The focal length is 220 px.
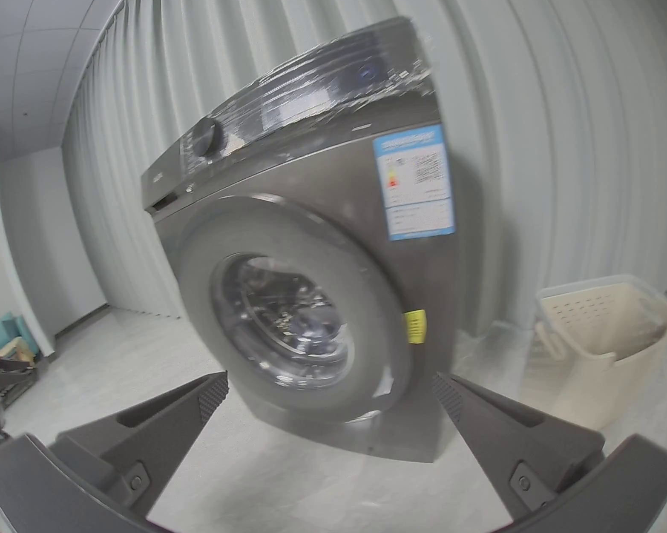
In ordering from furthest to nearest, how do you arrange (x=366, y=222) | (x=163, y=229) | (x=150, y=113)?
(x=150, y=113) → (x=163, y=229) → (x=366, y=222)

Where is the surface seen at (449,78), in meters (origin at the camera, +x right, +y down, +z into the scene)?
(0.361, -0.568, 0.496)

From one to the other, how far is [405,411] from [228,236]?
1.445 ft

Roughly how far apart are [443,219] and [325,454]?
2.253 ft

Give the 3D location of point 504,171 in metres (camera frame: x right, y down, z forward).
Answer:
(0.575, -0.314, 0.596)

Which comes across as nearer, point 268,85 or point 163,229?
point 268,85

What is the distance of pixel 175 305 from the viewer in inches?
61.00

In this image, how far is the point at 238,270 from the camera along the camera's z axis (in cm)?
41.2

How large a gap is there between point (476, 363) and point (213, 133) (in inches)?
38.48

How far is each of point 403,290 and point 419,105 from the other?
0.206m

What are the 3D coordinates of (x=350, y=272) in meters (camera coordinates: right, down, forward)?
(0.022, 0.008, 0.287)

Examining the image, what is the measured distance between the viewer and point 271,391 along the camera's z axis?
0.466 m

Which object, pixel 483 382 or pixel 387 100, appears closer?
pixel 387 100

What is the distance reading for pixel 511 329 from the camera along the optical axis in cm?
76.7

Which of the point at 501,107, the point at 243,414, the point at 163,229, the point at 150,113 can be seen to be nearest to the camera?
the point at 163,229

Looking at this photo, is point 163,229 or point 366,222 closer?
point 366,222

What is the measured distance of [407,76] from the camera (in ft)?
0.527

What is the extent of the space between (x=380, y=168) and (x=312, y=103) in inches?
4.02

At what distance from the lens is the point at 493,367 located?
0.645 m

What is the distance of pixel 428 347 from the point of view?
28.5cm

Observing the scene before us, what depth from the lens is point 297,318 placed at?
0.521 metres

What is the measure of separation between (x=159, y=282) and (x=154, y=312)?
556 millimetres

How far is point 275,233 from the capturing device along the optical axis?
0.298m
